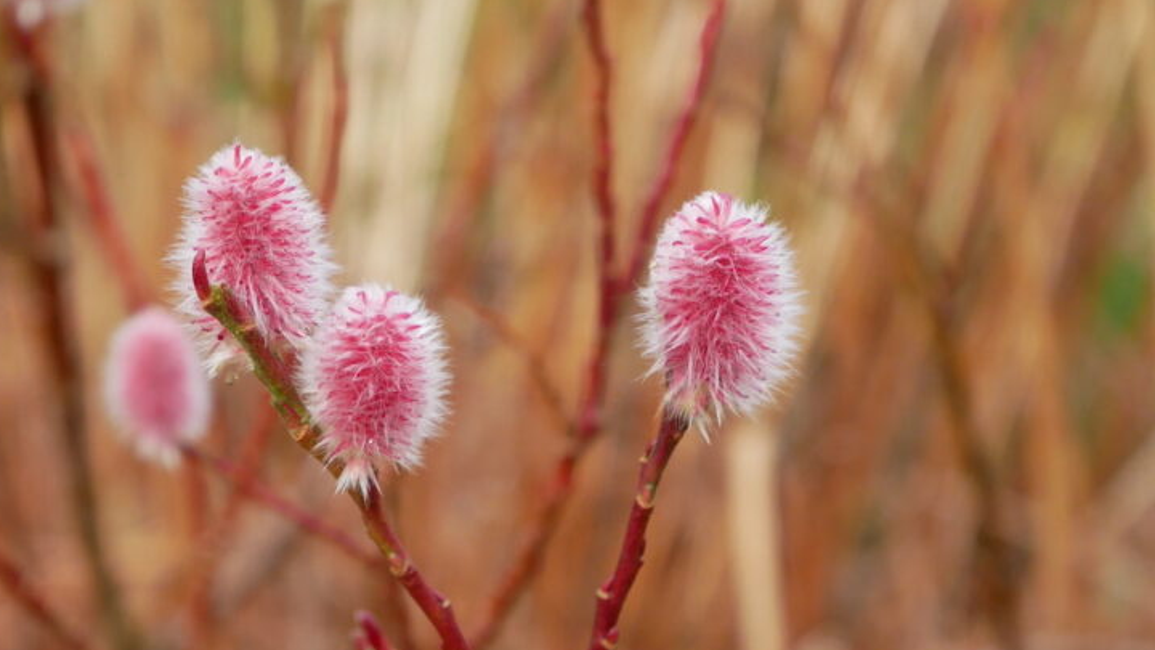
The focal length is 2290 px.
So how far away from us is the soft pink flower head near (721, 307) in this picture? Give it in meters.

0.289

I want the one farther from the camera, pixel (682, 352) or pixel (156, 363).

pixel (156, 363)

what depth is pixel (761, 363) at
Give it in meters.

0.290

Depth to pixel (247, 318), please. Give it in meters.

0.284

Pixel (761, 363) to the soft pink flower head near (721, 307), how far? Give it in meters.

0.009

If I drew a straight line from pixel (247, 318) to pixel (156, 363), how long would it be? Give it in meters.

0.094

